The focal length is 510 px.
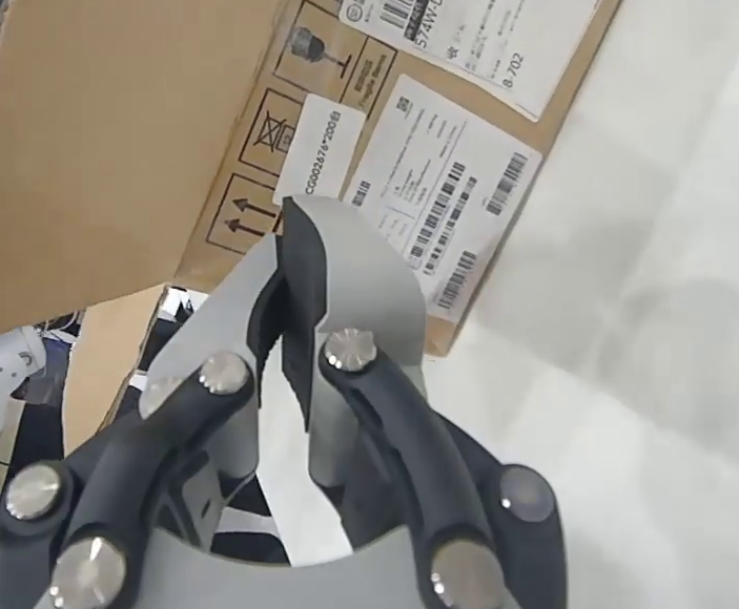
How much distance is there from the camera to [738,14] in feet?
0.648

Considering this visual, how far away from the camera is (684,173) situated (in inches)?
8.28

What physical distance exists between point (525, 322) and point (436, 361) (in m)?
0.066

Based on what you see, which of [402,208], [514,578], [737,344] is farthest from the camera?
[402,208]

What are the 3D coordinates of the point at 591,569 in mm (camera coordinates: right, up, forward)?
(83, -101, 221)

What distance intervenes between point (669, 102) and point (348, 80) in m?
0.139

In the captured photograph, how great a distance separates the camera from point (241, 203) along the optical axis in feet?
0.720

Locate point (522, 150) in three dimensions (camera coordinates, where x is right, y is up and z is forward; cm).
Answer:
(8.0, 7.6, 26.5)

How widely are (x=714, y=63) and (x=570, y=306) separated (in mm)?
118

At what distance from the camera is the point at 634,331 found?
0.221 meters

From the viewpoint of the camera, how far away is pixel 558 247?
10.10 inches

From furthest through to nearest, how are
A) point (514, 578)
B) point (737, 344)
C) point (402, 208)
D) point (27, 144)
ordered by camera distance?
point (402, 208), point (737, 344), point (27, 144), point (514, 578)

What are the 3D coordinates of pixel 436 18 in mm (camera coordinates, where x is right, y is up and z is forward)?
(32, 125, 215)

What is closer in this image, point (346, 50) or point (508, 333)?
point (346, 50)

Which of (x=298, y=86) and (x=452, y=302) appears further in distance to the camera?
(x=452, y=302)

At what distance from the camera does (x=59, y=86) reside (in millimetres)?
117

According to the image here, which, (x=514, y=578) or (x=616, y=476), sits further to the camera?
(x=616, y=476)

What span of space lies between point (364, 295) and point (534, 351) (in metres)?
0.186

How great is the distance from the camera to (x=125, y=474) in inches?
2.70

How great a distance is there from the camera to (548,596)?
7.1 centimetres

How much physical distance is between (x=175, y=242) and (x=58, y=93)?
9.5 cm

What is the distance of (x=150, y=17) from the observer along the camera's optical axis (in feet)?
0.430

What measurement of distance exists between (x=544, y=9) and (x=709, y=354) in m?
0.163
